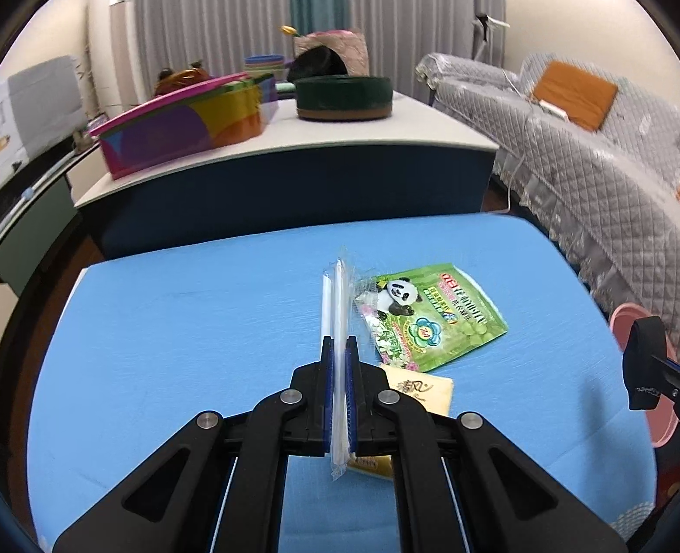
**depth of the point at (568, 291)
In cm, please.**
23.1

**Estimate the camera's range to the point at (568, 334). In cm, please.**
19.4

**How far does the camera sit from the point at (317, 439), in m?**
0.064

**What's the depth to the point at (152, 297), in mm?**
245

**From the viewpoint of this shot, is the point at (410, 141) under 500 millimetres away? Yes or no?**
yes

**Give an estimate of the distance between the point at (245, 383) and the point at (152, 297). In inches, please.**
6.3

